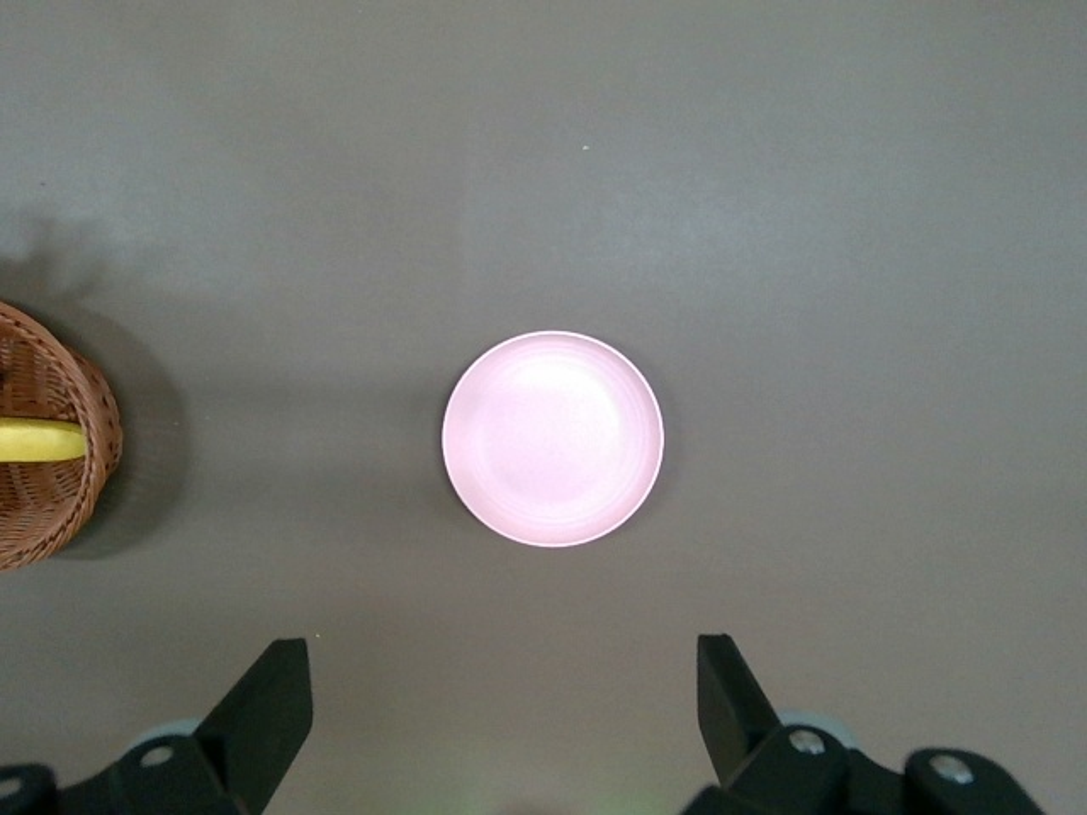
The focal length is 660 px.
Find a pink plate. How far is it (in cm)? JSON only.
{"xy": [552, 433], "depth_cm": 59.8}
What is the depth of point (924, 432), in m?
0.599
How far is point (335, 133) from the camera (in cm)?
56.5
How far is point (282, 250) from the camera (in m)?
0.583
